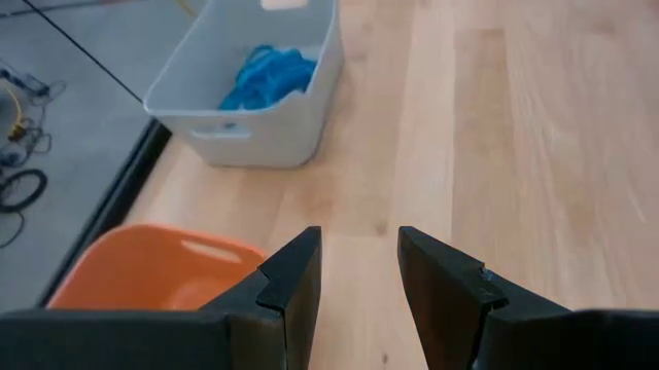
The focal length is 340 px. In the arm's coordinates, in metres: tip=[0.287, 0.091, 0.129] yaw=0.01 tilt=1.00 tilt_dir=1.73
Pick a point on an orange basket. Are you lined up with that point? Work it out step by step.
Orange basket: pixel (154, 267)
Where the gripper would land, going straight down: (396, 338)
Error right in the picture ≈ -0.165 m
Error up in the picture ≈ 0.046 m
Picture right, in the arm's axes = (cos(yaw), sin(yaw)) = (cos(0.01), sin(0.01)) = (1.000, 0.010)
Picture up, in the arm's axes = (-sin(yaw), cos(yaw)) = (-0.010, 1.000)
Move = error right * picture right + error up * picture up = -0.165 * (1.000, 0.010) + 0.046 * (-0.010, 1.000) = (-0.165, 0.044) m
New position = tip + move = (0.287, 0.091) + (-0.165, 0.044) = (0.122, 0.135) m
Distance to move = sqrt((-0.165)^2 + 0.044^2) = 0.171 m
Lined up (within 0.02 m)? 0.171 >= 0.02, so no
